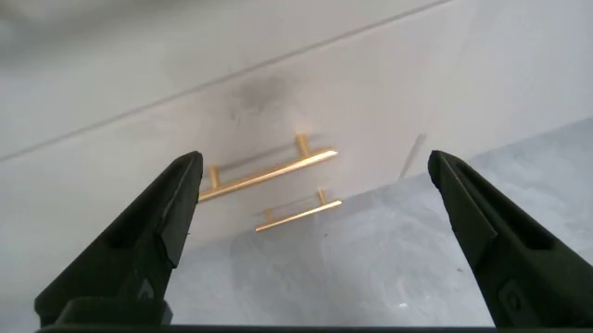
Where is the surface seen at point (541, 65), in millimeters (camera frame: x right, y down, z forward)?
(297, -121, 359)

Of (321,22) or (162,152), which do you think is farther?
(162,152)

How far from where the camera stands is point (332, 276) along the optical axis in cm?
70.2

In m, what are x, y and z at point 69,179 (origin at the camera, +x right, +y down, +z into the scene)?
(-0.185, 0.012, 0.245)

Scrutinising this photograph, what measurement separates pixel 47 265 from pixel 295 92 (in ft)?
1.406

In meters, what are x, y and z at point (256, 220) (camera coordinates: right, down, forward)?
(-0.069, 0.099, 0.541)

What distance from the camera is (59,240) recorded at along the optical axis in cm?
34.4

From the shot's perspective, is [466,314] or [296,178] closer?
[296,178]

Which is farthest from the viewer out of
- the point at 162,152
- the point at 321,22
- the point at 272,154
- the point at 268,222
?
the point at 268,222

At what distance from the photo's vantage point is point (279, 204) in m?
0.498

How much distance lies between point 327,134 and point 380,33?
12.9 centimetres

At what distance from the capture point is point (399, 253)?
0.686m

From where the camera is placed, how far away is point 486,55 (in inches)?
11.71

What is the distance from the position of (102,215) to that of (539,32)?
1.590ft

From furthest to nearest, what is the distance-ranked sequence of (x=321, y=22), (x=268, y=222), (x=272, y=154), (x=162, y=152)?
(x=268, y=222)
(x=272, y=154)
(x=162, y=152)
(x=321, y=22)

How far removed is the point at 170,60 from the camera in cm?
17.9

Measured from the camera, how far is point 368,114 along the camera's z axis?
31.9 centimetres

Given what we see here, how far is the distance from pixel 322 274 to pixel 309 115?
20.65 inches

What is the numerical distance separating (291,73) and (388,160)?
12.22 inches

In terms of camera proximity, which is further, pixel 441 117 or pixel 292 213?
pixel 292 213

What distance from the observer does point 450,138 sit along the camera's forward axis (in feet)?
1.602

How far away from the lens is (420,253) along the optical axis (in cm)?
67.8

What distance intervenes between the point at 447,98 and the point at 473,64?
56mm
